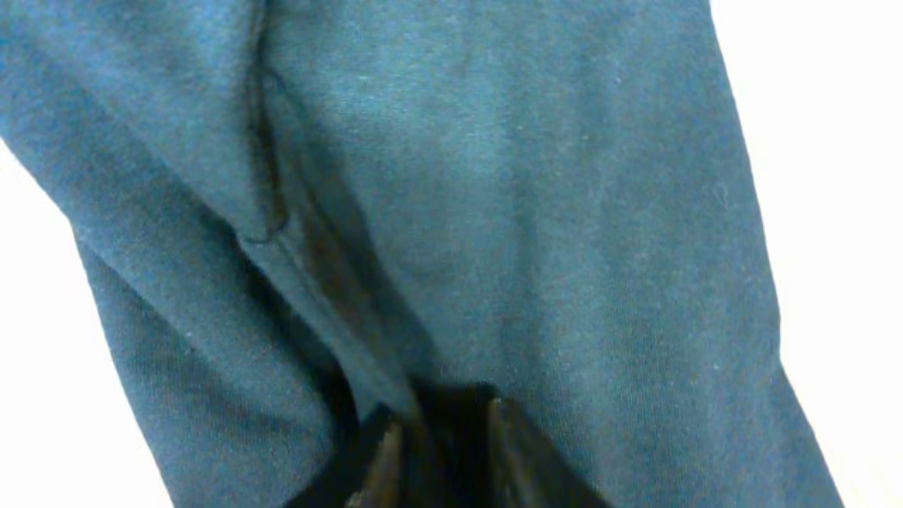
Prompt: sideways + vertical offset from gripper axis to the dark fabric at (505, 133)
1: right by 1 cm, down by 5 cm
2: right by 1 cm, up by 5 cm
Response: 2

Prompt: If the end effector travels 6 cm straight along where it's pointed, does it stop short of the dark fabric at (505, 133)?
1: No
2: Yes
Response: 1

